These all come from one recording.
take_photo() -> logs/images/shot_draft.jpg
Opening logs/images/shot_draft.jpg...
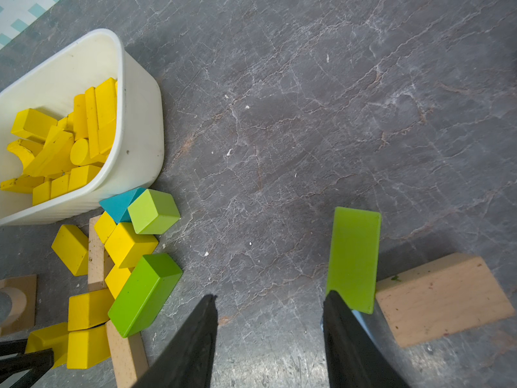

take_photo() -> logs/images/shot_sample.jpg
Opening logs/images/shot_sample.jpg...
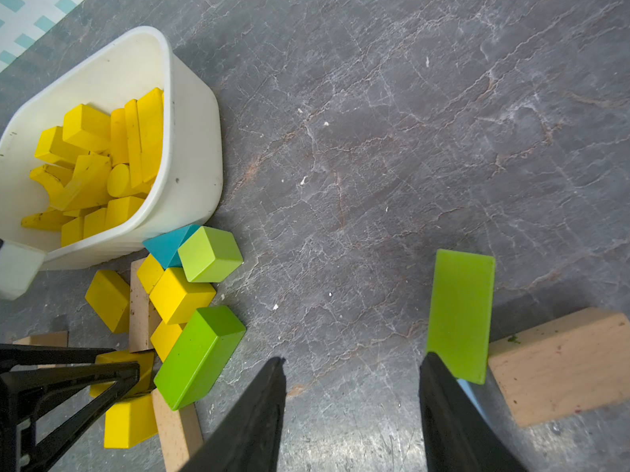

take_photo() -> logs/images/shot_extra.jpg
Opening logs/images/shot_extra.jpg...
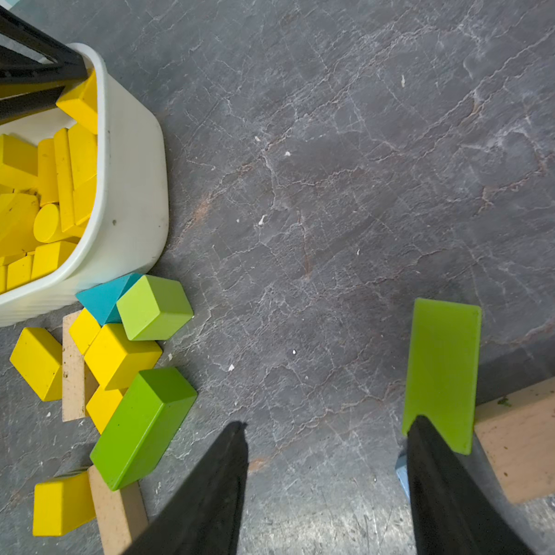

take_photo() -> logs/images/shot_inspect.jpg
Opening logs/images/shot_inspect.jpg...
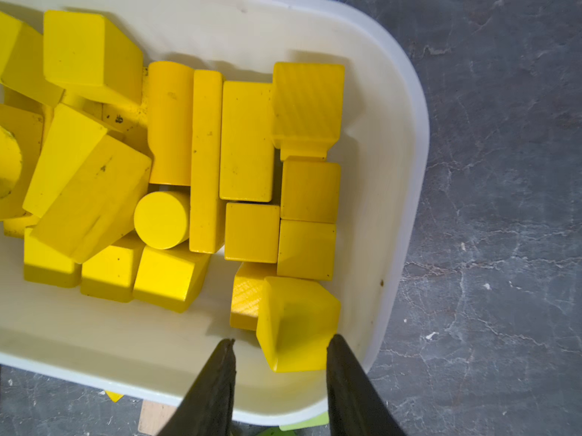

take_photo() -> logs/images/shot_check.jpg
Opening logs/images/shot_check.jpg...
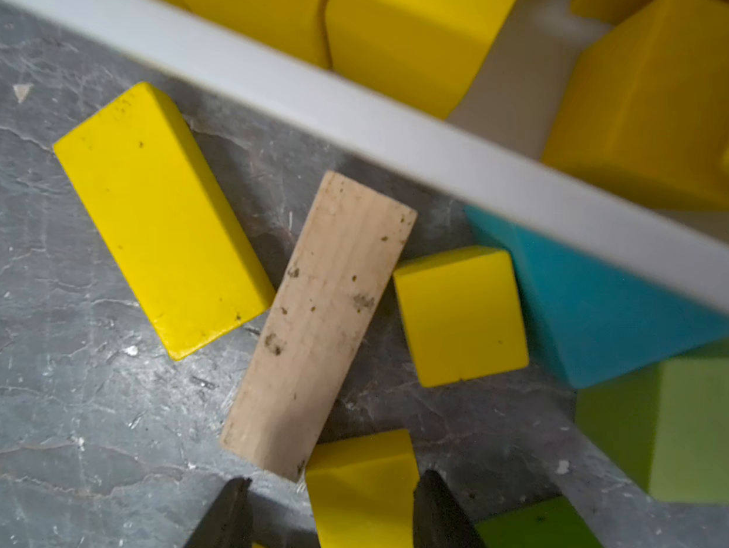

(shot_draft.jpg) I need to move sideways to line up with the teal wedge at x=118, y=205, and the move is 15 cm left.
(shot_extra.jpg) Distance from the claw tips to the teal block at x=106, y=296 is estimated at 20 cm.
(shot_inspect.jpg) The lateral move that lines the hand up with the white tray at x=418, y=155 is 5 cm right.
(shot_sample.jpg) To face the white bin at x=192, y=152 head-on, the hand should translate 12 cm left and 4 cm up.
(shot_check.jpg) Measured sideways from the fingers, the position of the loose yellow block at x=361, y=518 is 1 cm right.
